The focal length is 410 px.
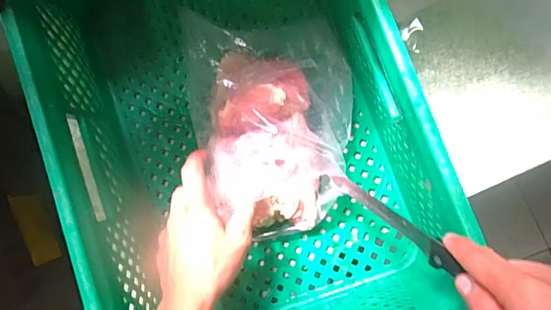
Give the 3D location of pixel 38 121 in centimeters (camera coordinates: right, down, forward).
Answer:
(-23.1, -3.3, 39.2)

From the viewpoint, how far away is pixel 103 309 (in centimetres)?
38.7

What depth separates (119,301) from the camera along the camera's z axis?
413 millimetres

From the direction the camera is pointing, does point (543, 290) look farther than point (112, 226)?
No

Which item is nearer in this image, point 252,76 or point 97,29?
point 252,76

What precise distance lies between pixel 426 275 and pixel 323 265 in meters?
0.121

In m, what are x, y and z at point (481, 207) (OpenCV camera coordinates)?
(0.673, 0.170, 1.361)

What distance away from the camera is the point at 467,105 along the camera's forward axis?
0.528 meters

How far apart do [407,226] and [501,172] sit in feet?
0.733

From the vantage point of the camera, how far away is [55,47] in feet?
1.460

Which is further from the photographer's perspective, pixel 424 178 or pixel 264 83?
pixel 264 83

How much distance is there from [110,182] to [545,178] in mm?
1290

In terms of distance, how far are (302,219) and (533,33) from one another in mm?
374

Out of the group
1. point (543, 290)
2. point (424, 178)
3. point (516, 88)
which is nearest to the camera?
point (543, 290)

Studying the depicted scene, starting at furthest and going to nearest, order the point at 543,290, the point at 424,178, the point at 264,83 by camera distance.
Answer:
the point at 264,83 > the point at 424,178 > the point at 543,290

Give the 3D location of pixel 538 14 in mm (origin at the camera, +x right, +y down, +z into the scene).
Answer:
(332, -179, 509)

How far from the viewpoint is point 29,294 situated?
76.0 centimetres

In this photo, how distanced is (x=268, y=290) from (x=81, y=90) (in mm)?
333

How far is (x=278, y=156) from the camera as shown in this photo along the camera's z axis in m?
0.472

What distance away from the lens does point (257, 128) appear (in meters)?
0.451

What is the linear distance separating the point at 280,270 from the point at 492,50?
0.391 meters

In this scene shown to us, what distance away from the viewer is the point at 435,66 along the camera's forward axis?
0.527 metres

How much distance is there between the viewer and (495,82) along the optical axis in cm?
51.8
